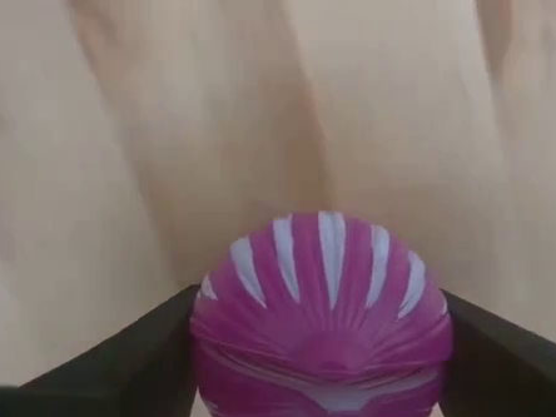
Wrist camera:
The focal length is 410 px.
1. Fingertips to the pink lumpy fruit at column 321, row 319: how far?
About 34 mm.
